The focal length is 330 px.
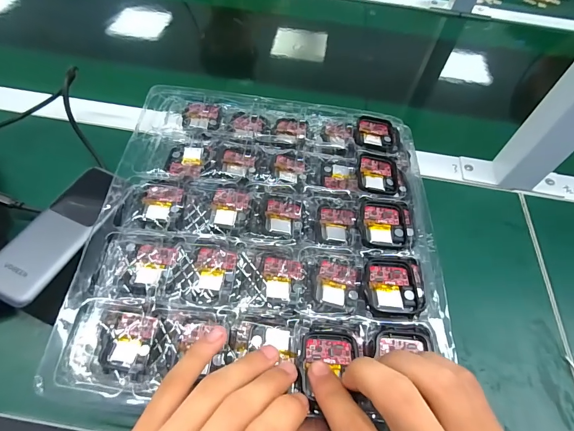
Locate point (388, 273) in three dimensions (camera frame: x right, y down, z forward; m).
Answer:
(0.078, 0.045, 0.257)

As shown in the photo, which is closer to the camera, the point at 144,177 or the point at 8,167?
the point at 144,177

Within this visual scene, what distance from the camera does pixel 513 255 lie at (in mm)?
348

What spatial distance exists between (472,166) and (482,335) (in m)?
0.20

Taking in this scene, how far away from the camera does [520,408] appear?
0.27 meters

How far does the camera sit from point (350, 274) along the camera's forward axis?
0.855ft

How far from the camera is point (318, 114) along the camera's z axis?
0.35m

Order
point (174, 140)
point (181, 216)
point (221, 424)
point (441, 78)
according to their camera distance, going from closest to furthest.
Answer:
1. point (221, 424)
2. point (181, 216)
3. point (174, 140)
4. point (441, 78)

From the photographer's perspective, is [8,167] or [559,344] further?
[8,167]

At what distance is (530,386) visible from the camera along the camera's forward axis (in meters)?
0.28

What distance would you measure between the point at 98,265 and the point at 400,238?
23.6cm

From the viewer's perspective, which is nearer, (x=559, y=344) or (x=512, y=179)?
(x=559, y=344)

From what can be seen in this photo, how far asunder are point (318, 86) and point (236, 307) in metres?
1.03

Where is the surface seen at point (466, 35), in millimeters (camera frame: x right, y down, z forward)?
(361, -359, 669)

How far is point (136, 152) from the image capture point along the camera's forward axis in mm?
306

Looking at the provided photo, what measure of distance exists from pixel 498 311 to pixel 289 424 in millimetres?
247

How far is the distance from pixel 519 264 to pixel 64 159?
20.89 inches

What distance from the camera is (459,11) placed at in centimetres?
64.1

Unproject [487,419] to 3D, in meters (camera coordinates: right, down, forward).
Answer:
(0.105, 0.107, 0.175)

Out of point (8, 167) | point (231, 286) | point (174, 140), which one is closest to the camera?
point (231, 286)

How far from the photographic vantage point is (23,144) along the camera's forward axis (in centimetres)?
38.7

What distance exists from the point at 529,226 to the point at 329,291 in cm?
26.5

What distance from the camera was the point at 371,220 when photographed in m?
0.28
